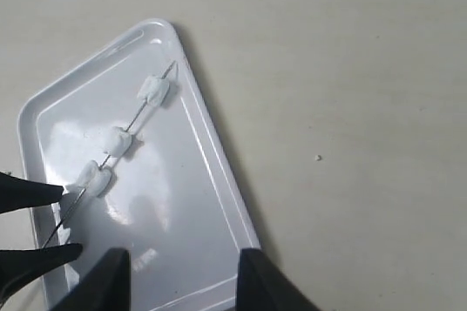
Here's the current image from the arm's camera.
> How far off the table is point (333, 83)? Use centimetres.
Point (333, 83) is 0 cm above the table.
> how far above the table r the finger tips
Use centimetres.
The tool tip's height over the table is 19 cm.
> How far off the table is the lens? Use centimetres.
The lens's height over the table is 30 cm.
